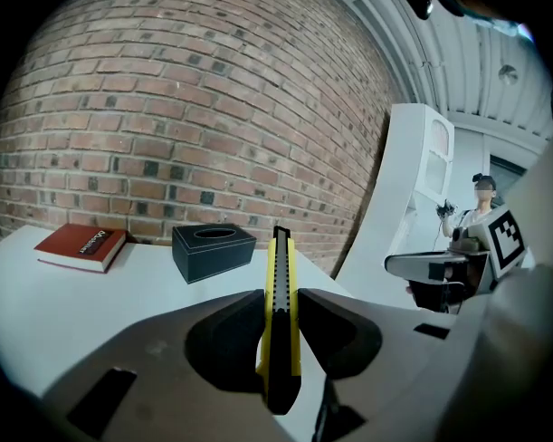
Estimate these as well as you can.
The actual distance between pixel (330, 272) and pixel (328, 230) is close to 42 centimetres.
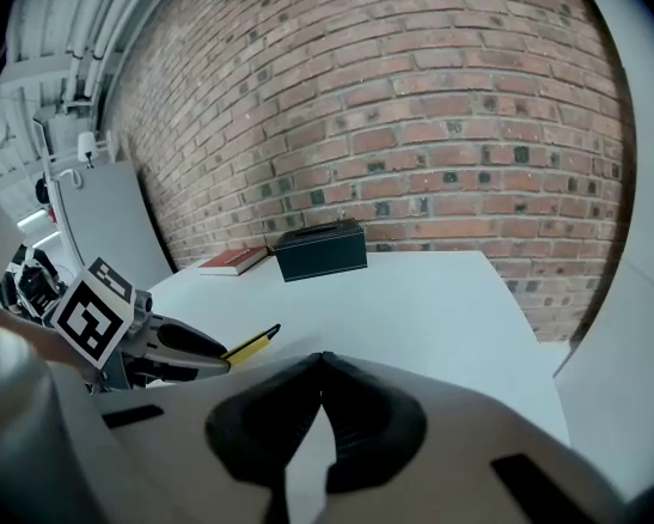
The actual distance between pixel (410, 230) and pixel (444, 280) is close to 18 centimetres.
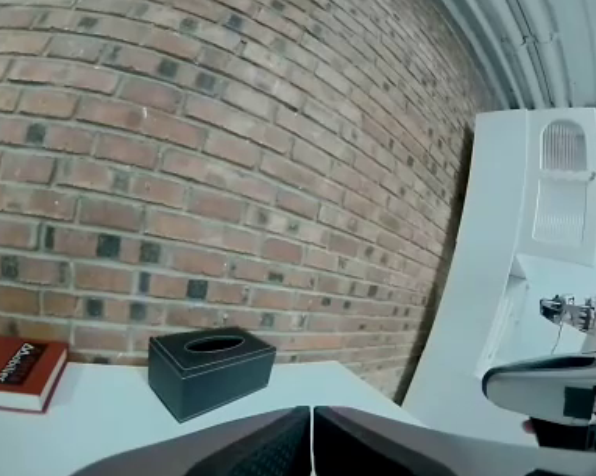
The actual distance between pixel (514, 227) and pixel (456, 134) is close to 49 centimetres.
